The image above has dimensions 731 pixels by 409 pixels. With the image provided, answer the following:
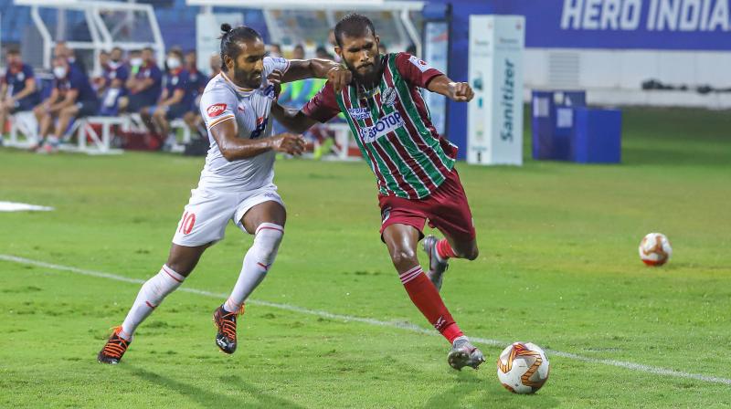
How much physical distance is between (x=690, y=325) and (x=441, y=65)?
633 inches

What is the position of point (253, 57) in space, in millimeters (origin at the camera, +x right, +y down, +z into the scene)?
(-614, -809, 7812)

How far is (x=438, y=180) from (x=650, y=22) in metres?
26.1

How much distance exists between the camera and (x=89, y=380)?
752cm

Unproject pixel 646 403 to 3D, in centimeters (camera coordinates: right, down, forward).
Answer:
(138, 97, 698)

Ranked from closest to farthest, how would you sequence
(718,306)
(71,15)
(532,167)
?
1. (718,306)
2. (532,167)
3. (71,15)

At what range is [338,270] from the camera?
1211cm

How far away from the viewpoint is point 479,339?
29.1 feet

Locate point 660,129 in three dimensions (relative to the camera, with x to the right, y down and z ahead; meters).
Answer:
(6.94, -1.78, 33.56)

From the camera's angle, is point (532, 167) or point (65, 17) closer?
point (532, 167)

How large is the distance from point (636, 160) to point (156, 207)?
1111 centimetres

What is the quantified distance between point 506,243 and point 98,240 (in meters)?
4.02

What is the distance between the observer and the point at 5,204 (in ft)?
56.6

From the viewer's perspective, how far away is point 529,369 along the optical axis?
7141mm

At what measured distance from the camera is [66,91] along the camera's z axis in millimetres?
27047

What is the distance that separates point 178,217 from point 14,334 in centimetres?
716

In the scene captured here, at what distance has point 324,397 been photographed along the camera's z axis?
7.11m

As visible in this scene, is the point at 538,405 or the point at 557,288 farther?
the point at 557,288

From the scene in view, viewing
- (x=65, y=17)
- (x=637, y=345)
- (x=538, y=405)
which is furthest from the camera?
(x=65, y=17)

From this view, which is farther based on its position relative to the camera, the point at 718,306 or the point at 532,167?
the point at 532,167

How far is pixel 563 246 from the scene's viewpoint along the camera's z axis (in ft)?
45.3

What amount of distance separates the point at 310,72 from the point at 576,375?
2413mm

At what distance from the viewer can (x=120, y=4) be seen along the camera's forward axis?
3158 cm
